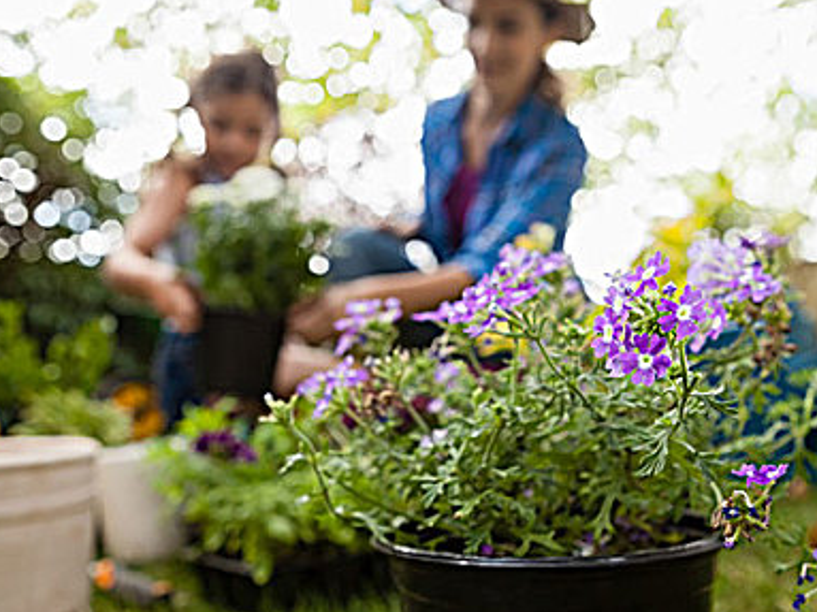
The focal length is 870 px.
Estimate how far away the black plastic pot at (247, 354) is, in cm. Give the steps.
Opposite edges: (241, 309), (241, 400)
Real size ≈ 20.8 cm
Apparent size = 400 − 309 = 91 px
Depth = focal length × real size / apparent size = 870 × 20.8 / 91 = 198.9 cm
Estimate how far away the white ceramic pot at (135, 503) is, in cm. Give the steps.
Opposite edges: (141, 442), (141, 564)
Real size ≈ 30.0 cm
Apparent size = 564 − 442 = 122 px
Depth = focal length × real size / apparent size = 870 × 30.0 / 122 = 213.9 cm
